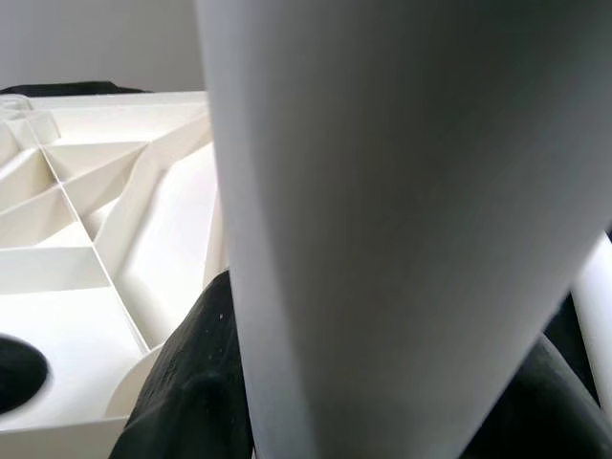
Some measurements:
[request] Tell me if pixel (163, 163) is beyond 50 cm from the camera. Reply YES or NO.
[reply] NO
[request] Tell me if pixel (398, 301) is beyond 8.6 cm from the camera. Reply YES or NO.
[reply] NO
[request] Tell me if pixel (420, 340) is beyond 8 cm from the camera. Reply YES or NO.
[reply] NO
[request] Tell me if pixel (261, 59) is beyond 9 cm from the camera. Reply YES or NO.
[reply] NO
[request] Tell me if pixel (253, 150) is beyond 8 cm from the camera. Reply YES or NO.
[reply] NO
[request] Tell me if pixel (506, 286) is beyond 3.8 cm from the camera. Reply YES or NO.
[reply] YES
